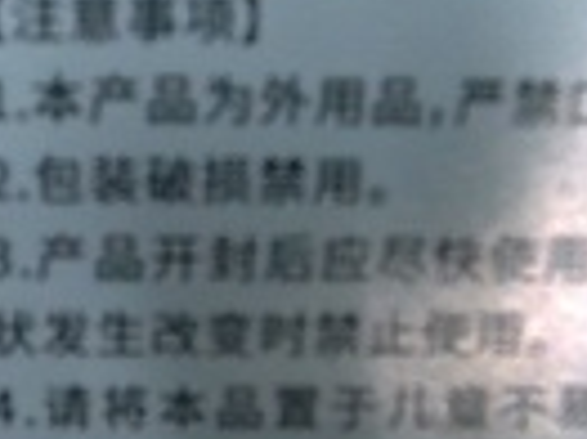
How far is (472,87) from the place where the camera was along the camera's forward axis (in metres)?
0.055

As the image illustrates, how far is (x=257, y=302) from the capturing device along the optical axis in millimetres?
55

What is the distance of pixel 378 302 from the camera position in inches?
2.19

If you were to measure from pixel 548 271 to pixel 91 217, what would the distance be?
0.025 m

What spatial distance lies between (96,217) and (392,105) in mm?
17

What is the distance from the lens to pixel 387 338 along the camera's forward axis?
5.6 cm

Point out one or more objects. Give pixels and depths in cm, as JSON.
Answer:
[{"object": "small white box", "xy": [405, 167], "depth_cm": 5.5}]

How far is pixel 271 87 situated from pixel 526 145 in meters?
0.014

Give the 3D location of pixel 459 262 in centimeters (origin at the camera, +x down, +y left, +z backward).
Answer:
(0.2, -0.9, -5.6)

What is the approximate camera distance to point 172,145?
53mm

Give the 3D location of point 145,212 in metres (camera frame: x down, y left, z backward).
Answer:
(0.000, 0.008, -0.053)

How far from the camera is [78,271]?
0.053m

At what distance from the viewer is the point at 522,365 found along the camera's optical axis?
0.188 ft

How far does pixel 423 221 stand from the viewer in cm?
5.5
